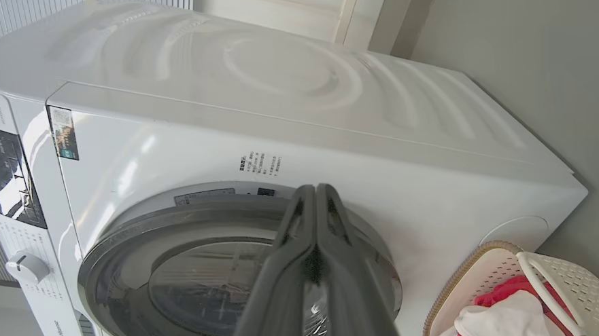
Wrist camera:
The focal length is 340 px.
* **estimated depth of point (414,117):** 483 millimeters
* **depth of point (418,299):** 549 millimeters
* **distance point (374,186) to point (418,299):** 266 millimeters
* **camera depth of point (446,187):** 408 millimeters
